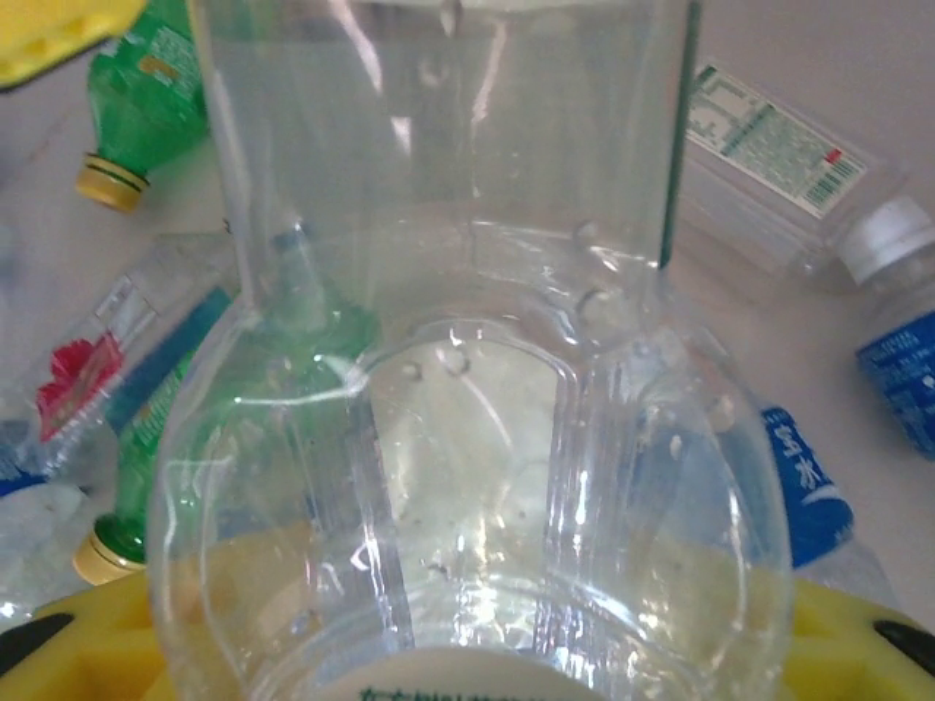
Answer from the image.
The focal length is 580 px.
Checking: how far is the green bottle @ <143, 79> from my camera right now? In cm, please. It's roughly 29 centimetres from the lens.
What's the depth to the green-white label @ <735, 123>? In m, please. Roughly 0.21 metres.
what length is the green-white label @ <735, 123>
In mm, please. About 65 millimetres.
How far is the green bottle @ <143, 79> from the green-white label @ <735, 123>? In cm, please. Somewhere around 28 centimetres.
